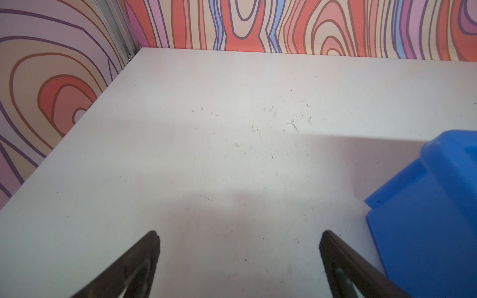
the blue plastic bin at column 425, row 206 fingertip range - 11.3 cm
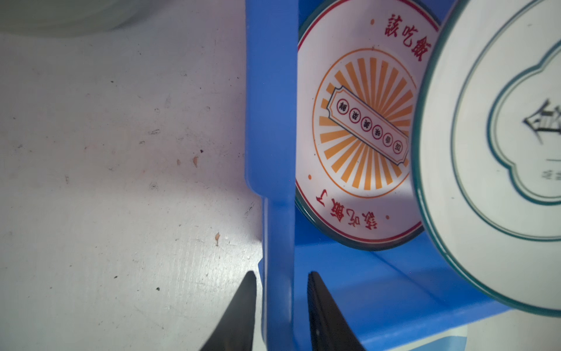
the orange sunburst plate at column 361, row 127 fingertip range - 14.0 cm
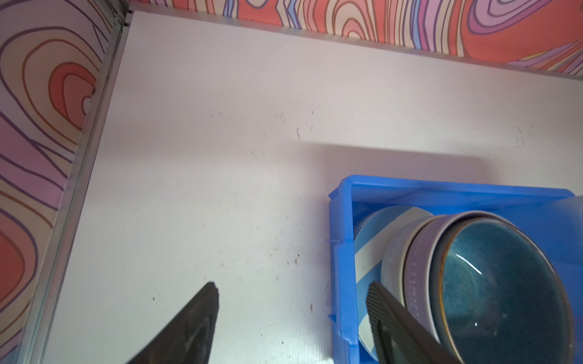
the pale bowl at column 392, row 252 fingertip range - 18.1 cm
